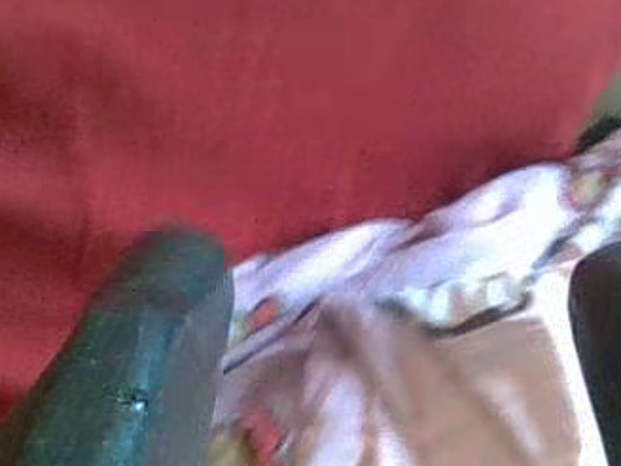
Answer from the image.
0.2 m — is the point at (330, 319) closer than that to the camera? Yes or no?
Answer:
no
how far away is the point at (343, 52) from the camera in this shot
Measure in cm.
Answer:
55.0
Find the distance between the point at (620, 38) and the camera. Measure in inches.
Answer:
31.3
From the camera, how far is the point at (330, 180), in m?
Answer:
0.672
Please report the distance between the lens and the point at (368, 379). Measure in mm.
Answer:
544
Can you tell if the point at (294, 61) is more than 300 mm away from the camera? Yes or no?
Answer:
yes
